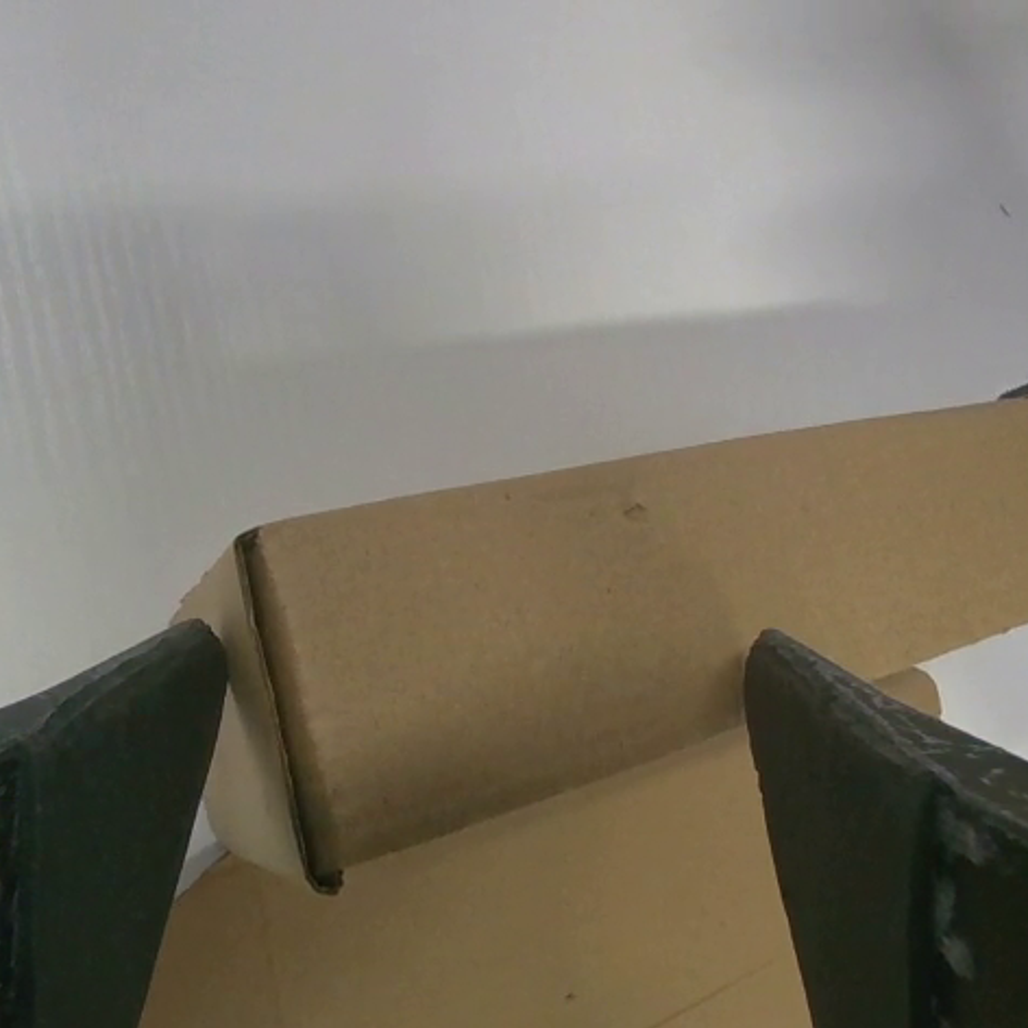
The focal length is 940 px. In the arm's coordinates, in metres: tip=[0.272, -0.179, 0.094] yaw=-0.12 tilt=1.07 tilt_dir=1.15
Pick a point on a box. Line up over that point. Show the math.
Box: pixel (484, 756)
Going straight down, the gripper lands at: (479, 638)
Gap right in the picture ≈ -0.005 m
Gap up in the picture ≈ -0.018 m
Picture right, in the arm's axes = (cos(yaw), sin(yaw)) = (cos(-0.12), sin(-0.12)) = (0.993, -0.120)
Picture up, in the arm's axes = (-sin(yaw), cos(yaw)) = (0.120, 0.993)
Move = gap right × picture right + gap up × picture up = -0.005 × (0.993, -0.120) + (-0.018) × (0.120, 0.993) = (-0.007, -0.017) m
Target = tip + move = (0.272, -0.179) + (-0.007, -0.017) = (0.265, -0.196) m
Length of the move = √((-0.007)² + (-0.017)²) = 0.018 m
Lined up already (within 0.02 m)? 0.018 < 0.02, so yes
